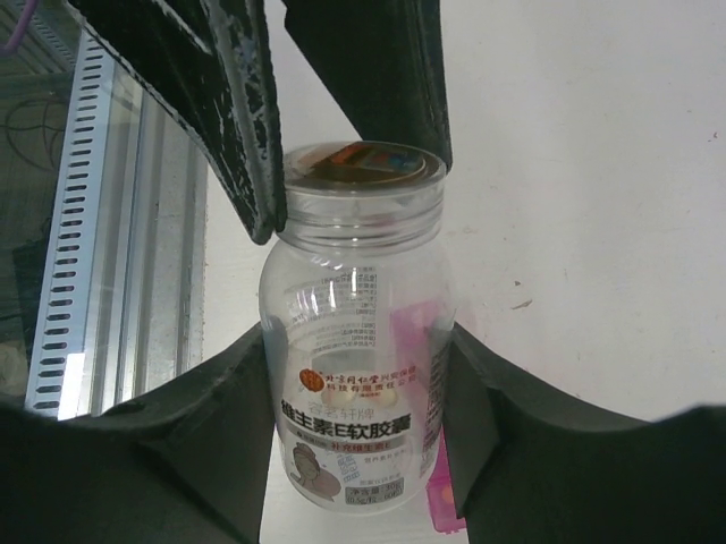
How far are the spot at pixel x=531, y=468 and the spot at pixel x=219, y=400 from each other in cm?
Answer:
5.5
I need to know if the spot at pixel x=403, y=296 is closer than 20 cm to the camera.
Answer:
Yes
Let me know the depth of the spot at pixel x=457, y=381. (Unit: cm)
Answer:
11.3
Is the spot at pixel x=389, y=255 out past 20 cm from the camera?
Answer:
No
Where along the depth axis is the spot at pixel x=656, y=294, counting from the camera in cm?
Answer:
31.5
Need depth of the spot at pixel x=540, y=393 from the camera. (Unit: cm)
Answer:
8.4
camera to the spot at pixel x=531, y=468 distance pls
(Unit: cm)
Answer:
6.4
